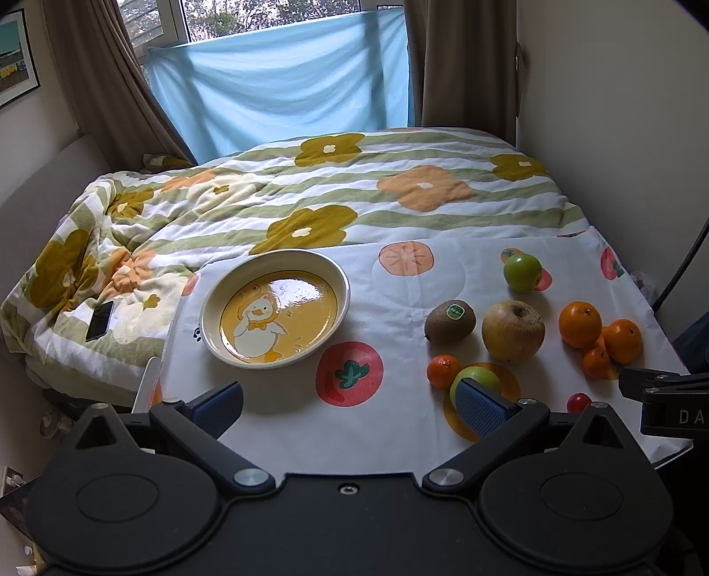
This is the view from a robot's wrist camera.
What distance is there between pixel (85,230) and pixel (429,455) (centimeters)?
They're about 111.7 centimeters apart.
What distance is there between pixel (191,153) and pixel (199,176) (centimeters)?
They're about 56.1 centimeters apart.
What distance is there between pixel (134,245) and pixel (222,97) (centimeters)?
They're about 92.1 centimeters apart.
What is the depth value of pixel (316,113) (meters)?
It's roughly 1.449 meters from the lens.
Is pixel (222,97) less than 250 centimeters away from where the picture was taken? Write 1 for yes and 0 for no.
1
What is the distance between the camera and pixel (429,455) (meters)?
Pixel (429,455) sits about 0.294 meters away.
